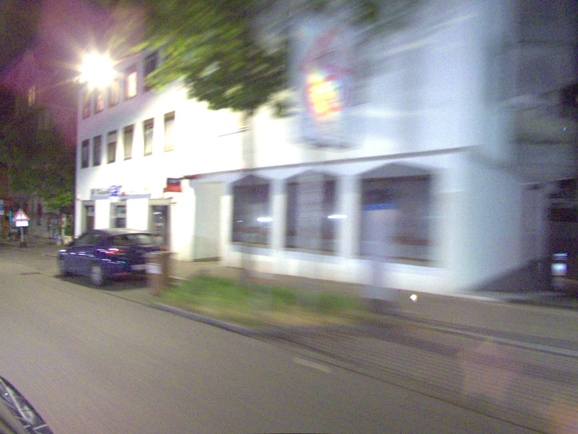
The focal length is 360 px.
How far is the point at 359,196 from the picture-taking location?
344 inches

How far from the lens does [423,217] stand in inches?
317

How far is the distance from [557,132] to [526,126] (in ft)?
2.50

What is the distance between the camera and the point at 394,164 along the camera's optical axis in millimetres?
8013

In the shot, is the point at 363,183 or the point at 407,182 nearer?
the point at 407,182

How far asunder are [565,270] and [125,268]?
2925 cm

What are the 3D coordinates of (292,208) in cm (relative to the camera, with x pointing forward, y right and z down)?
(1078, 11, -23)

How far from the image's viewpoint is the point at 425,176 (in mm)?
7710

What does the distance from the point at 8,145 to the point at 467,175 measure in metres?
26.3

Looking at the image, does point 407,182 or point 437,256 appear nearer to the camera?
point 437,256

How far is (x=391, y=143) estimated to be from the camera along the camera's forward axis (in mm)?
7521

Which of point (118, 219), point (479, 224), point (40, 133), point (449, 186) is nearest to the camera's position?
point (449, 186)

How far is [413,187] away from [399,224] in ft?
3.29

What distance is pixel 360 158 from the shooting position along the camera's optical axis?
825 cm

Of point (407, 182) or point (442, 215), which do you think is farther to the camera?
point (407, 182)

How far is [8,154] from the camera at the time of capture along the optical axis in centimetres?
2190

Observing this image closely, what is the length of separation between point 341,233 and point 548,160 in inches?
206

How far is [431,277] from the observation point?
24.6 ft

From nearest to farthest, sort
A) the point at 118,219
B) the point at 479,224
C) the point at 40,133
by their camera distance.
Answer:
the point at 479,224, the point at 118,219, the point at 40,133

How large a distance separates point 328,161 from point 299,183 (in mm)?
1577

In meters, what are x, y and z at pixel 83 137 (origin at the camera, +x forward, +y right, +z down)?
(21.49, -12.08, -4.54)

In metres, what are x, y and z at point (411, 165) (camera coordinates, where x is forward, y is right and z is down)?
(7.75, 2.67, -1.08)

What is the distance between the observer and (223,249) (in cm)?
1468
